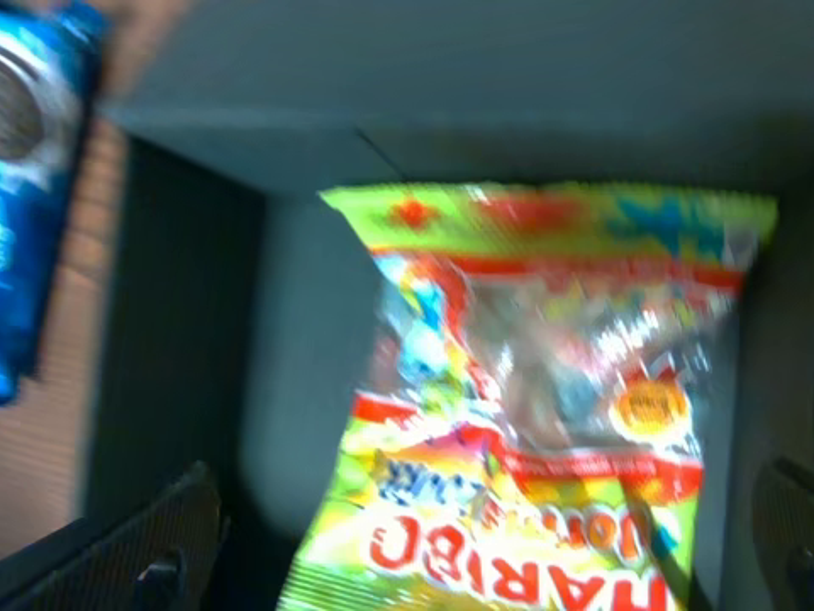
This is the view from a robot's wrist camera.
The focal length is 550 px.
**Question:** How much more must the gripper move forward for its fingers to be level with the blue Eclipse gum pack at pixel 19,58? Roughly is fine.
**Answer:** 177 millimeters

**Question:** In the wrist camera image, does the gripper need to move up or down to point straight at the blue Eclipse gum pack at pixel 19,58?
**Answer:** up

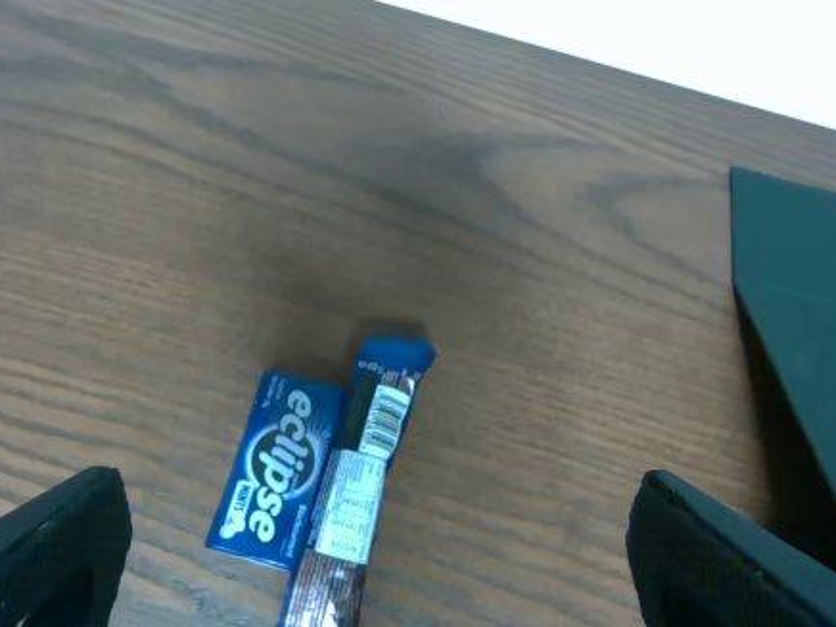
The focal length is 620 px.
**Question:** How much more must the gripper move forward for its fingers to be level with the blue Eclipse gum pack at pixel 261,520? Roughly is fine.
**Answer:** 111 millimeters

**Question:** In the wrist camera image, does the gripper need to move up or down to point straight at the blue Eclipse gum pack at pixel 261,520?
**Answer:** down

